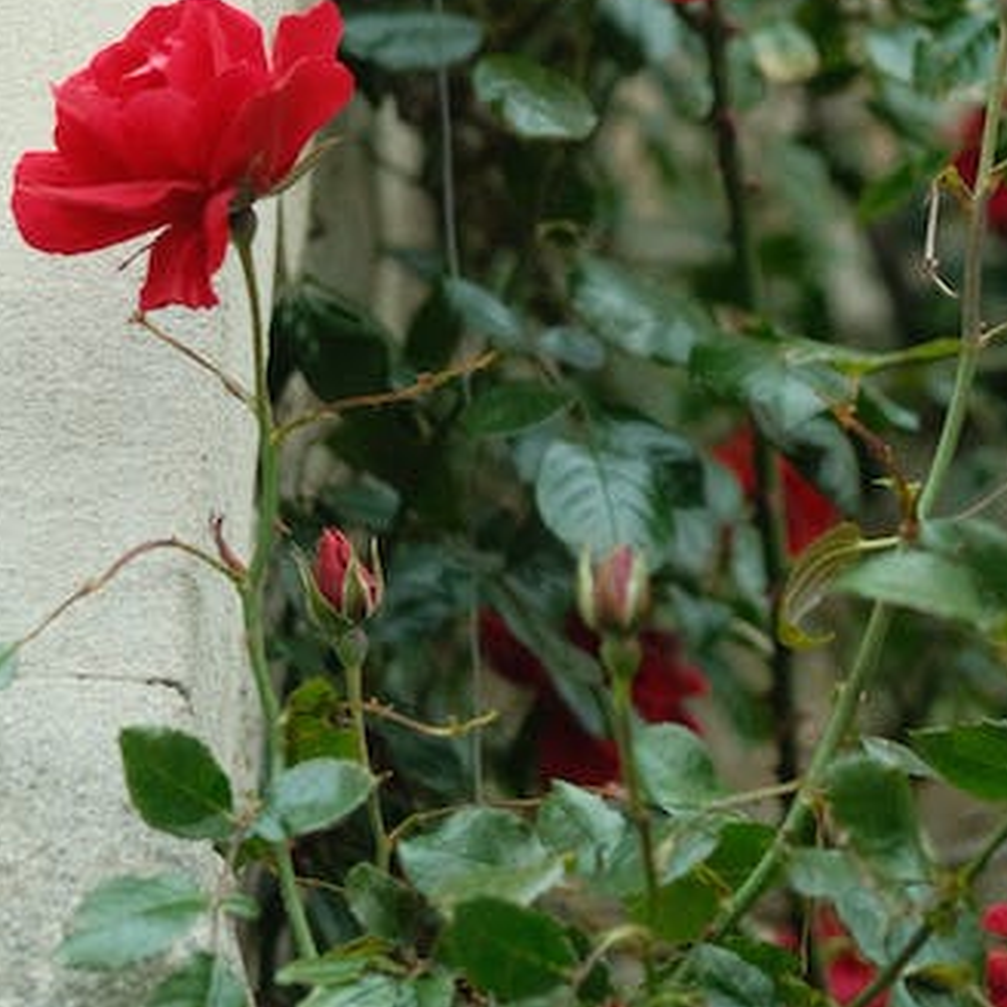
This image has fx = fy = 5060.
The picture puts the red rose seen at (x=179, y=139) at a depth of 109.7 cm.
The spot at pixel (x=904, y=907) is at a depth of 111.4 cm.
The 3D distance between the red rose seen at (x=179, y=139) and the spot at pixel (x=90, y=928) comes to 17.0 cm.
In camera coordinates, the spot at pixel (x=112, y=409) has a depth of 115.1 cm.
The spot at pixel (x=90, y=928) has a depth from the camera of 107.2 cm.
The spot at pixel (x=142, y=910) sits 107.4 cm from the camera.
